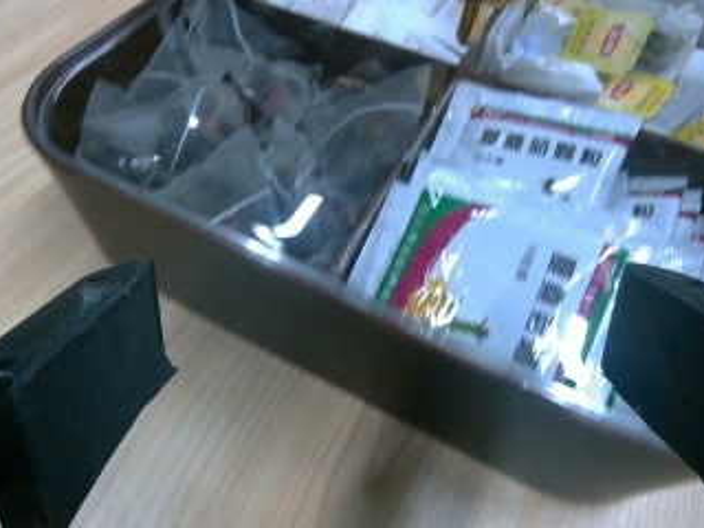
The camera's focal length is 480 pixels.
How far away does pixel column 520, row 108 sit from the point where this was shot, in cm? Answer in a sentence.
From the lens, pixel column 520, row 108 is about 18.8 centimetres away.

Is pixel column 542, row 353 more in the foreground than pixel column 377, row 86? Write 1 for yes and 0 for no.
1

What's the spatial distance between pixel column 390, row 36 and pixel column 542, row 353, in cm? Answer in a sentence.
In the real scene, pixel column 390, row 36 and pixel column 542, row 353 are separated by 17.5 centimetres, point to point.

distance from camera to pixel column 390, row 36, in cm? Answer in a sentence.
Looking through the camera, pixel column 390, row 36 is about 23.7 centimetres away.

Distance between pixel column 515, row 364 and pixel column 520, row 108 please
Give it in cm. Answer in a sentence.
Pixel column 515, row 364 and pixel column 520, row 108 are 10.5 centimetres apart.

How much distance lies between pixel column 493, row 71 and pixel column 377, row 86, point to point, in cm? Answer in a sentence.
The distance of pixel column 493, row 71 from pixel column 377, row 86 is about 7.2 centimetres.

